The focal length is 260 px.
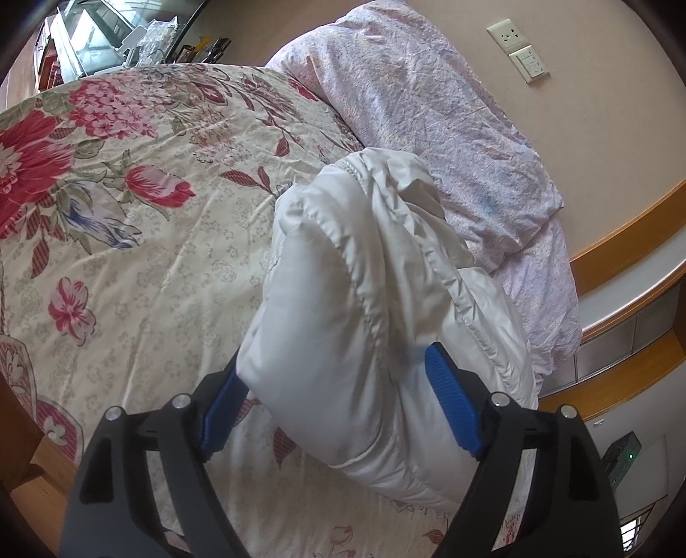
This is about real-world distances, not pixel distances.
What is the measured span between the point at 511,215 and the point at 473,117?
0.214 m

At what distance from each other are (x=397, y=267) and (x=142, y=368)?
0.126 meters

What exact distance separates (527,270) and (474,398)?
602mm

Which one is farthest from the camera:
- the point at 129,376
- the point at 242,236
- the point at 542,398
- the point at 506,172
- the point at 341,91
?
the point at 542,398

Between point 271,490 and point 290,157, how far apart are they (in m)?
0.271

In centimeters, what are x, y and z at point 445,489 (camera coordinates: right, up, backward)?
(5.7, -11.6, -10.3)

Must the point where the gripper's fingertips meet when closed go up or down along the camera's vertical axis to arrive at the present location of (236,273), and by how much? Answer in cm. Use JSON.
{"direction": "up", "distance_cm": 3.9}

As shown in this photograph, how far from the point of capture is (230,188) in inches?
6.61

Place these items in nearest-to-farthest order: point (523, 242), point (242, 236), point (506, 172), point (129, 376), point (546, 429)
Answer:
point (546, 429), point (129, 376), point (242, 236), point (506, 172), point (523, 242)

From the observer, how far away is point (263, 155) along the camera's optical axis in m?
0.211

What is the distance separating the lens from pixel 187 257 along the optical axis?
12.5 cm

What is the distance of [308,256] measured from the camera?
0.086 meters

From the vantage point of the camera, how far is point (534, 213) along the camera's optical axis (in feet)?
1.502

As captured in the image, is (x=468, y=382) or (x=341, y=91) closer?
(x=468, y=382)

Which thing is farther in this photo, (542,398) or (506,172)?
(542,398)

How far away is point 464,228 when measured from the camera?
459 mm

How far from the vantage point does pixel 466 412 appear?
0.239 feet

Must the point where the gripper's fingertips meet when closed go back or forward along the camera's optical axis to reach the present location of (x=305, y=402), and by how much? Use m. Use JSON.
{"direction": "back", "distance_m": 0.047}

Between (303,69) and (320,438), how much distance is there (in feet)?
1.692

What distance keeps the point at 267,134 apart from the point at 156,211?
0.511 ft

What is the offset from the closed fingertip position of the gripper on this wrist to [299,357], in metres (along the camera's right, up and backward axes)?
(-0.013, 0.010, 0.049)

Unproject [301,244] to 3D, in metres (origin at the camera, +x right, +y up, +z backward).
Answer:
(-0.013, 0.012, -0.086)

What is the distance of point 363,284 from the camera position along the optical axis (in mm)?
97

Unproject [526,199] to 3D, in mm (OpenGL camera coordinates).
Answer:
(397, 173, -449)

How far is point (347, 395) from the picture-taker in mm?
88

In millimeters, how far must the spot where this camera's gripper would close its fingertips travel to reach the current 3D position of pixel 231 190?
131

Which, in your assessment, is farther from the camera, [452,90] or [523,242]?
[523,242]
